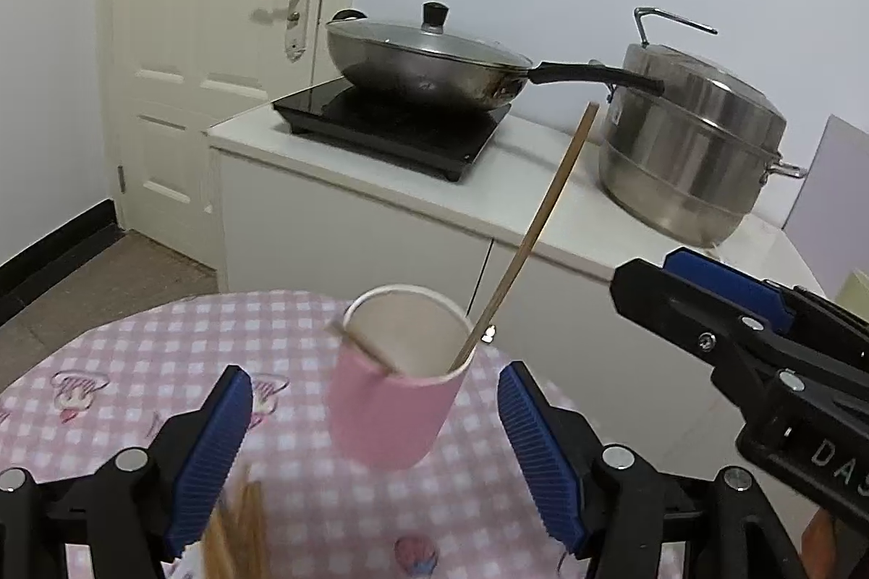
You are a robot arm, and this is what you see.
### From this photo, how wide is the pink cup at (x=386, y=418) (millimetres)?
72

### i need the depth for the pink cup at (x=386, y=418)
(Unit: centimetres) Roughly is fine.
25

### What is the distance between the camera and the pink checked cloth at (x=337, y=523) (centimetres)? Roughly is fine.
26

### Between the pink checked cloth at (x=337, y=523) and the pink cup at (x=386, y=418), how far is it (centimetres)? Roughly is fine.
8

